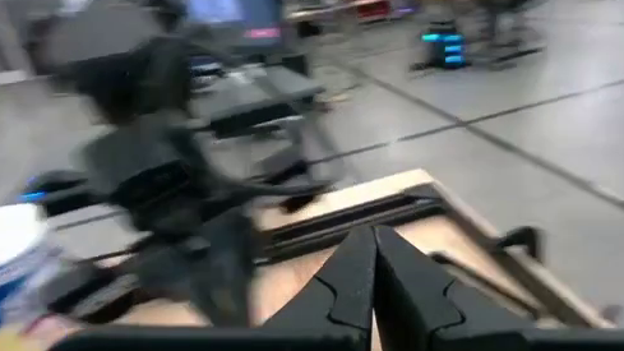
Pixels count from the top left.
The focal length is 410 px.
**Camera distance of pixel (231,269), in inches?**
~10.0 in.

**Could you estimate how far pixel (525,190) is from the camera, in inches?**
~89.4 in.

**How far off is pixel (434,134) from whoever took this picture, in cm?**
~321.9 cm.

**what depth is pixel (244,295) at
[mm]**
~252 mm.

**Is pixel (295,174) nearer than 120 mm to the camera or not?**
No.

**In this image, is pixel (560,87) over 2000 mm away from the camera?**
Yes.

